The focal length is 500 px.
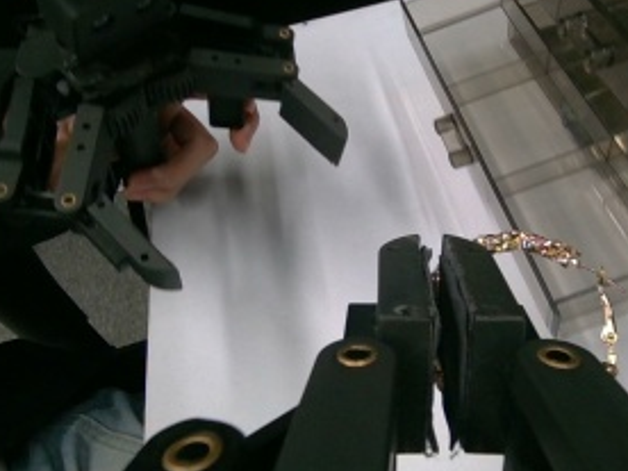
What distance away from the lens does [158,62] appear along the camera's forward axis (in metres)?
0.228

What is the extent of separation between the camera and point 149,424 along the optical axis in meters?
0.269

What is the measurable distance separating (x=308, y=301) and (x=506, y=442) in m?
0.213

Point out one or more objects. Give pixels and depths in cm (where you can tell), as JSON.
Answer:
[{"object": "open drawer", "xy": [581, 160], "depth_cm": 28.4}, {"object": "thin gold chain", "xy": [533, 246]}]

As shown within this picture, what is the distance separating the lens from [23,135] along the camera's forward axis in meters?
0.206

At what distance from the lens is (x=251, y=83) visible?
0.782 ft

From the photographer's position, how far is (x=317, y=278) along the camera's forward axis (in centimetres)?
28.8

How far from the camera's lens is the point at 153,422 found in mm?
269

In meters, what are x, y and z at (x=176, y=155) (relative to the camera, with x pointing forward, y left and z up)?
(0.292, 0.076, 0.045)

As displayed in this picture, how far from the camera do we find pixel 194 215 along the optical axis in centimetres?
33.7

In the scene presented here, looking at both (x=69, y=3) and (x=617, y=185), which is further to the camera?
(x=617, y=185)

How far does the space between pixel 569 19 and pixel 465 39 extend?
14.1 cm

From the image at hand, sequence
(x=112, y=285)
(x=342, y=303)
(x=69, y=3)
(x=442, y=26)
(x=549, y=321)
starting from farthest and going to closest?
1. (x=112, y=285)
2. (x=442, y=26)
3. (x=342, y=303)
4. (x=549, y=321)
5. (x=69, y=3)

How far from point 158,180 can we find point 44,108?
7.8 cm

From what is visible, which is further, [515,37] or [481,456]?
[515,37]

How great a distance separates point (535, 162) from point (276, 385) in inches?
7.93

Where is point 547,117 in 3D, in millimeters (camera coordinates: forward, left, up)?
(308, -153, 78)

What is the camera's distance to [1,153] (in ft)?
0.662
